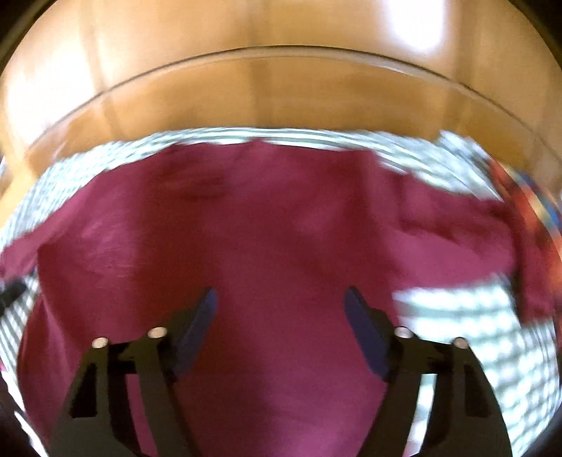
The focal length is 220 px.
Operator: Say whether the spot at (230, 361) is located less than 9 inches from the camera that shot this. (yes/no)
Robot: Yes
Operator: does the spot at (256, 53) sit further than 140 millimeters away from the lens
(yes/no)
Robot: Yes
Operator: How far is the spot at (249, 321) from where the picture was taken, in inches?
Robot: 5.5
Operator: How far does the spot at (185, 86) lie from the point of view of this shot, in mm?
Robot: 313
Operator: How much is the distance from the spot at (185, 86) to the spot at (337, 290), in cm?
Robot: 42.9
